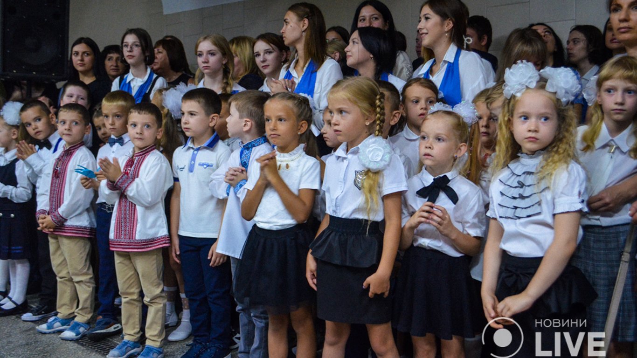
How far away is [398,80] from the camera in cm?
319

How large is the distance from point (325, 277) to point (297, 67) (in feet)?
4.69

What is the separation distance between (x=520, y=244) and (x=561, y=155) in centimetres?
33

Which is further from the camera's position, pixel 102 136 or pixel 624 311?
pixel 102 136

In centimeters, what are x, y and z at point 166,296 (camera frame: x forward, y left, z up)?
(366, 95, -74)

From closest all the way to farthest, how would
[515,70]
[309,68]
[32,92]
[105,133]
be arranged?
[515,70] → [309,68] → [105,133] → [32,92]

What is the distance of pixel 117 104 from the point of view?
355 cm

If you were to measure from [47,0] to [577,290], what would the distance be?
4358 millimetres

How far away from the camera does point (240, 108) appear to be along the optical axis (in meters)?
2.88

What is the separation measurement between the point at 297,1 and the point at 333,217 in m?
3.82

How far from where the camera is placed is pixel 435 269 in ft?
7.50

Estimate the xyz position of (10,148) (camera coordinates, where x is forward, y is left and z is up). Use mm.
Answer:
(4215, 2219, 223)

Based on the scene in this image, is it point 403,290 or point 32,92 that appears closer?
point 403,290

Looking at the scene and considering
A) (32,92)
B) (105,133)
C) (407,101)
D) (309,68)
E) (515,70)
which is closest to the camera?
(515,70)

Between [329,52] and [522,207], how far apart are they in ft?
6.92

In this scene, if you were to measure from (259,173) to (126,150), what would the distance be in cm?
127

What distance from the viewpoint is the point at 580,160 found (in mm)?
2184

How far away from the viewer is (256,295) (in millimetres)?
2527

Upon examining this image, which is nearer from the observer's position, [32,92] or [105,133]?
[105,133]

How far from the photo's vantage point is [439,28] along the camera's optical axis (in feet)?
9.86

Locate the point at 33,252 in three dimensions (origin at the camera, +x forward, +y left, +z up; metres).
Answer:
(4.17, 2.03, -0.53)

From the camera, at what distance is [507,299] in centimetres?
197

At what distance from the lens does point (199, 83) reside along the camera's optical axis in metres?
3.93
